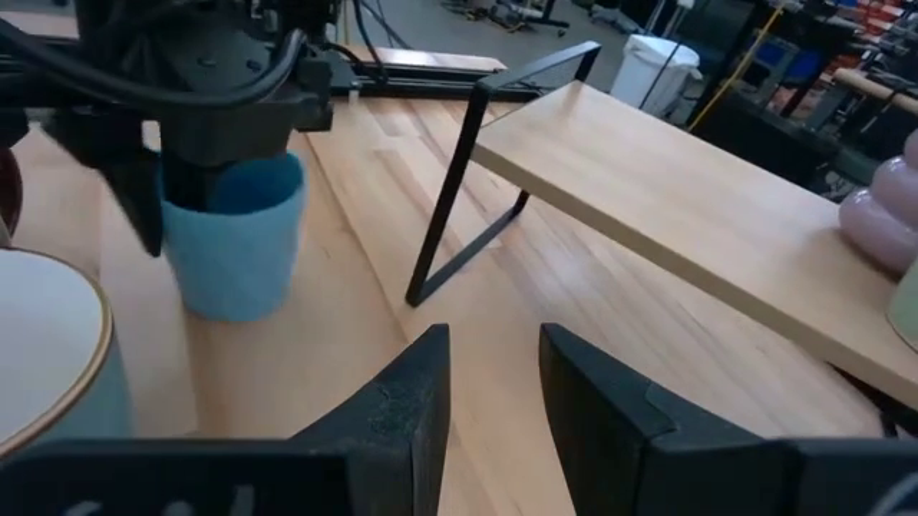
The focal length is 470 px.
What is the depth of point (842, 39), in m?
2.35
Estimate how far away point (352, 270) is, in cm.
37.7
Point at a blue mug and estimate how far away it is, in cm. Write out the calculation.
Location: (231, 242)
Opposite edges: (166, 257), (298, 231)
Apparent span = sqrt((298 - 166)^2 + (257 - 231)^2) = 135 px
Physical span: about 7.7 cm
Depth = focal length * physical span / apparent span = 470 * 7.7 / 135 = 26.8 cm
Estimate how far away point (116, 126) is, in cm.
20.6
